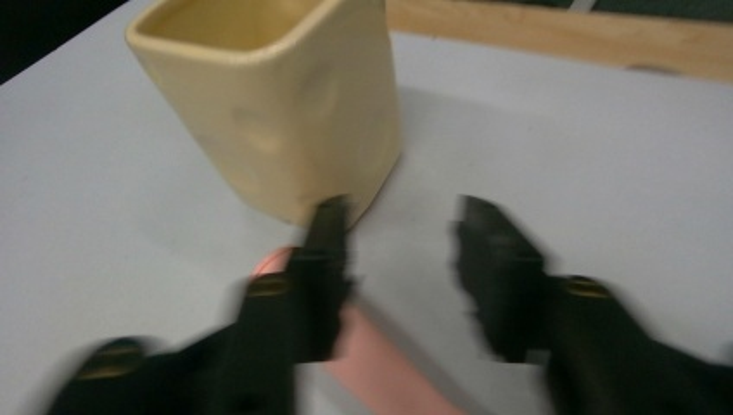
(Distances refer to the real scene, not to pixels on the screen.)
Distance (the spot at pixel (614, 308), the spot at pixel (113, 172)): 30.7 cm.
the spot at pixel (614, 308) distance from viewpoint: 6.4 cm.
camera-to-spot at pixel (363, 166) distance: 18.0 cm.
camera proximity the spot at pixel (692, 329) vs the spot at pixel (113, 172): The spot at pixel (692, 329).
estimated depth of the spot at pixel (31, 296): 21.6 cm.
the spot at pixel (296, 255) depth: 7.8 cm.
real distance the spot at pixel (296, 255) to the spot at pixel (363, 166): 10.7 cm.
